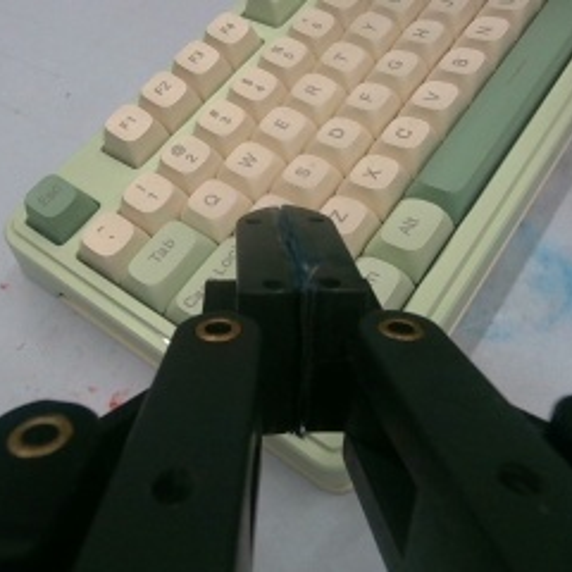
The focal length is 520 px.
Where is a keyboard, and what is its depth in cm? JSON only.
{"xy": [380, 113], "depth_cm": 17.1}
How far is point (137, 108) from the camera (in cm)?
18.3
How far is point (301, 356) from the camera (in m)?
0.087
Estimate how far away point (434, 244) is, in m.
0.145
